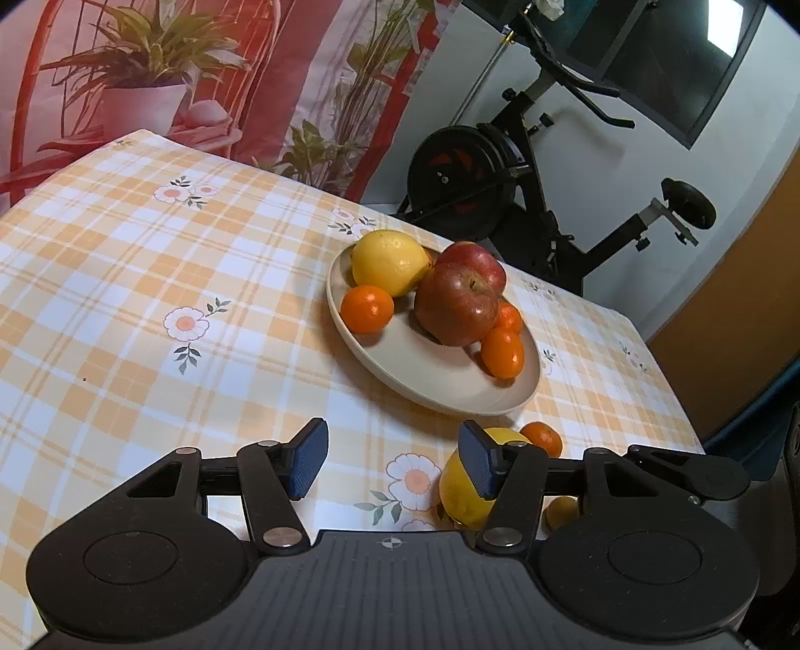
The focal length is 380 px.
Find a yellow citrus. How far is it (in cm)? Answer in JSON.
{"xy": [390, 260], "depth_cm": 28.1}
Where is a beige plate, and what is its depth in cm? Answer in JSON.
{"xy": [440, 378], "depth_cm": 28.0}
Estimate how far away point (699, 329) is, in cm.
66.2
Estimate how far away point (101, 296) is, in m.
0.198
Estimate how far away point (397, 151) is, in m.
1.434
